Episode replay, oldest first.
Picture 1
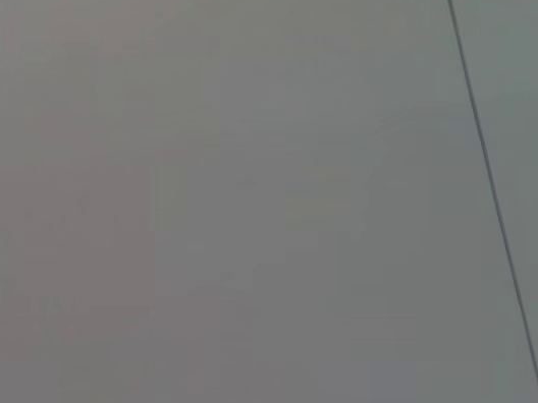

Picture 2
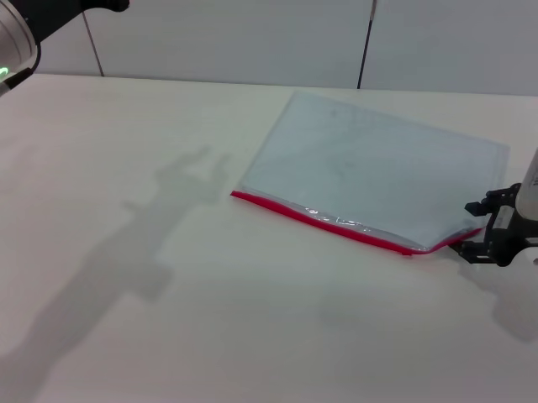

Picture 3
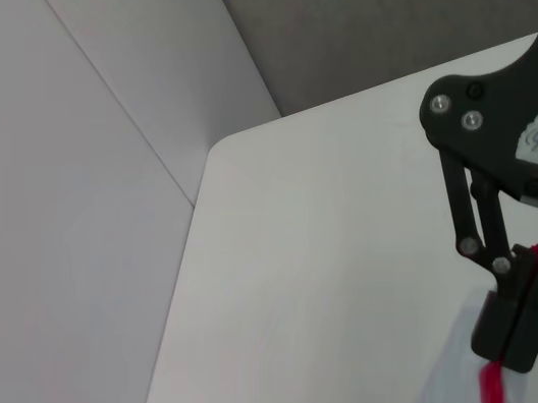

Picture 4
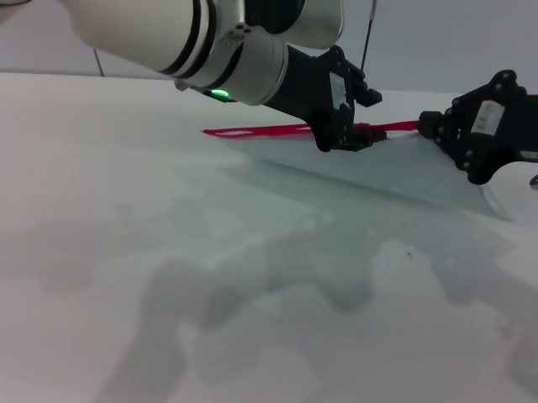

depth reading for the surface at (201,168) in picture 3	31.4 centimeters.
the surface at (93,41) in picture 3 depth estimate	25.1 centimeters.
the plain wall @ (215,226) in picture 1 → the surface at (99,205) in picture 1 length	6.6 centimeters.
